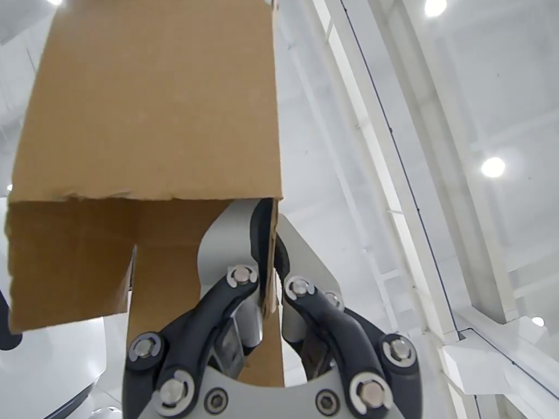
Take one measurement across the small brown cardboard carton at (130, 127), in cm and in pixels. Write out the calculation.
True span ≈ 10.3 cm
Endpoints: (25, 119), (278, 140)
Span in the image = √((278 - 25)² + (140 - 119)²) = 254 px
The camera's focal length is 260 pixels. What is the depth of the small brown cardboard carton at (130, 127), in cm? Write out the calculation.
Depth = focal length · true span / span in the image = 260 · 10.3 / 254 = 10.5 cm
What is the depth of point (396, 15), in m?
4.03
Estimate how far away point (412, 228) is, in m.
4.42
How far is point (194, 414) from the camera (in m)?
0.06
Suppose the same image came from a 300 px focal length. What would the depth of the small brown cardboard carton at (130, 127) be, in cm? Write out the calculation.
Depth = focal length · true span / span in the image = 300 · 10.3 / 254 = 12.2 cm
